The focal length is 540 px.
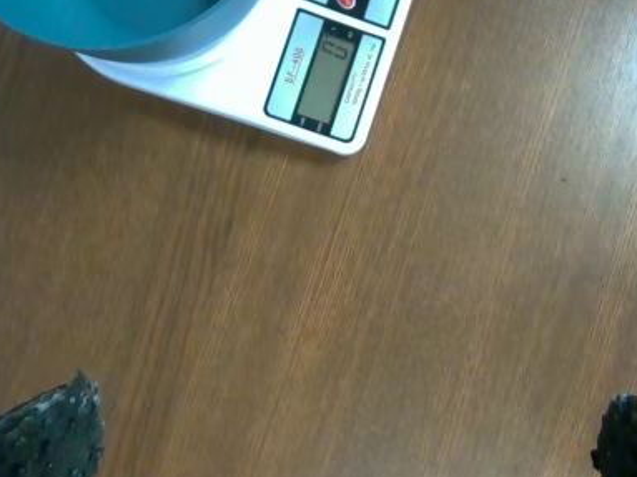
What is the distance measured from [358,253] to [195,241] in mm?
101

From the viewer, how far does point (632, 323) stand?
31.3cm

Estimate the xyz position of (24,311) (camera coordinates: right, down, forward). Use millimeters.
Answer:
(-182, 45, 349)

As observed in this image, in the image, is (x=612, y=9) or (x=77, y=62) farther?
(x=77, y=62)

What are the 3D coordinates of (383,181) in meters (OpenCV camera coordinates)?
(0.040, -0.035, 0.332)

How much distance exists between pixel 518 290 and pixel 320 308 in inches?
4.76

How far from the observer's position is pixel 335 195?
1.096ft

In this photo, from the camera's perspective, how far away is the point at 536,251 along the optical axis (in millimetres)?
321

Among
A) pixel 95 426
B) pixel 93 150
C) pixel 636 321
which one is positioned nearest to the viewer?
pixel 95 426

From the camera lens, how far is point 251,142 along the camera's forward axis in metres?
0.341

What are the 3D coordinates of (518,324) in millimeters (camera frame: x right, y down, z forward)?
(121, 52, 320)

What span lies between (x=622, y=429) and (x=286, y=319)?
0.254 meters

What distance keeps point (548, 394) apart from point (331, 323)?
5.39 inches

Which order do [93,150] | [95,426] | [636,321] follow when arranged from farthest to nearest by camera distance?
[93,150]
[636,321]
[95,426]

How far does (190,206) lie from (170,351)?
89 millimetres

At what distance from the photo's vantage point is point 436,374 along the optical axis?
32.3cm

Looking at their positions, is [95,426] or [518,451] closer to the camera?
[95,426]

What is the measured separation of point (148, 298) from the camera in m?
0.341

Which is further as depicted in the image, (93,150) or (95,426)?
(93,150)

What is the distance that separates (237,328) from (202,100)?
138mm

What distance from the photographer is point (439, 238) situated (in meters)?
0.327

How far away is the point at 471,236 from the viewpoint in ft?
1.067

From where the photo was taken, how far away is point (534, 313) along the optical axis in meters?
0.319
